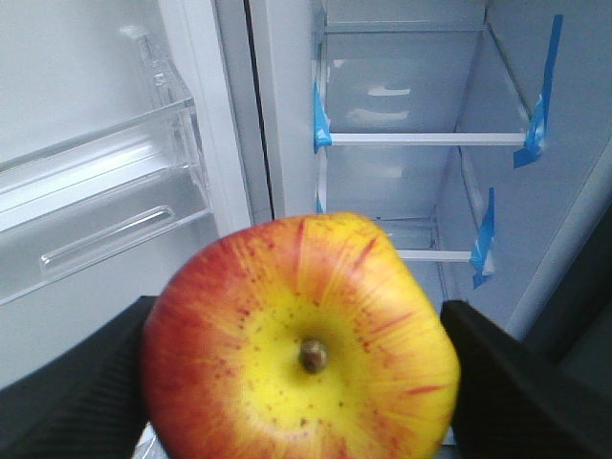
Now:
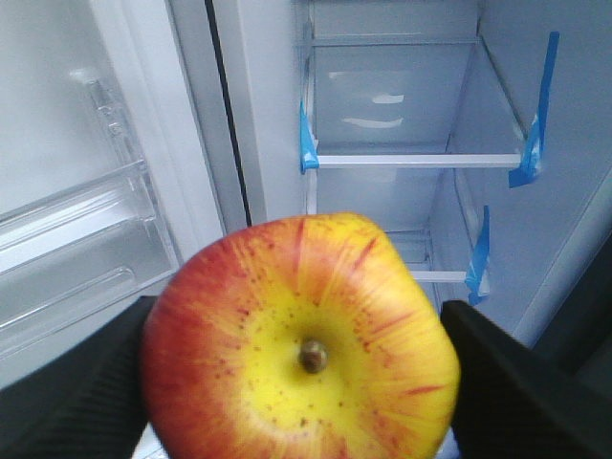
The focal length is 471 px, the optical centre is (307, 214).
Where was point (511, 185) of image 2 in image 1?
[515, 165]
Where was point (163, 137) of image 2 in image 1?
[200, 92]
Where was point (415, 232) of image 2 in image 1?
[420, 219]
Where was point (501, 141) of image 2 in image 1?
[506, 123]
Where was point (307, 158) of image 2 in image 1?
[320, 135]
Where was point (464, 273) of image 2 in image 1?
[469, 253]
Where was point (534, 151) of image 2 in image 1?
[537, 130]
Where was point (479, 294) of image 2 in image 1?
[483, 273]
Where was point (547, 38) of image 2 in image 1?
[551, 21]
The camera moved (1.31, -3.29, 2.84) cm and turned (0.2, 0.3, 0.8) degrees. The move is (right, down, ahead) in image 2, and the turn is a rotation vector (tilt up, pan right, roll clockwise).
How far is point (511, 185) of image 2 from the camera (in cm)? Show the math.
Same point in image 1: (515, 165)
Lens distortion: small
Without the rotation = (515, 165) rotated by (-0.2, -0.3, -0.8) degrees = (511, 164)
Parallax in y = 164 - 185 = -21 px
Pixels from centre = 164 - 214 = -50 px
Depth = (focal length × move down - pixels from centre × move ahead) / parallax = (471 × (-3.29) - (-50) × 2.84) / (-21) = (-1549.59 - (-142)) / (-21) = -1407.59 / (-21) = 67.0 cm
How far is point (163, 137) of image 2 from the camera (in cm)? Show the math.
Same point in image 1: (200, 92)
Lens distortion: small
Without the rotation = (200, 92) rotated by (-0.2, -0.3, -0.8) degrees = (196, 95)
Parallax in y = 95 - 137 = -42 px
Pixels from centre = 95 - 214 = -119 px
Depth = (focal length × move down - pixels from centre × move ahead) / parallax = (471 × (-3.29) - (-119) × 2.84) / (-42) = (-1549.59 - (-337.96)) / (-42) = -1211.63 / (-42) = 28.8 cm
